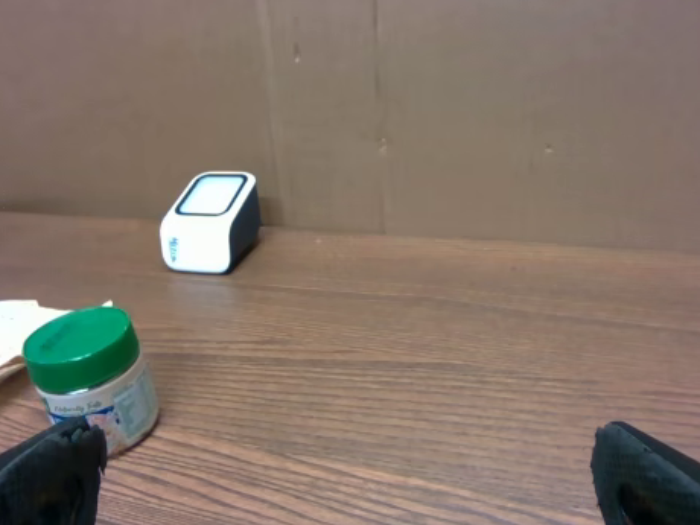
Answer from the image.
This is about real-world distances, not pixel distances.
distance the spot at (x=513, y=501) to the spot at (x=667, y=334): 9 inches.
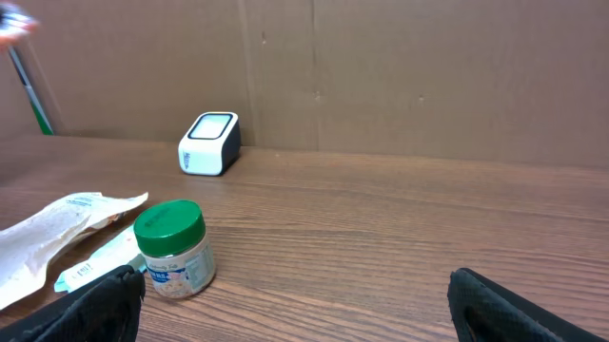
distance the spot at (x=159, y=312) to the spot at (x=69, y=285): 4 inches.
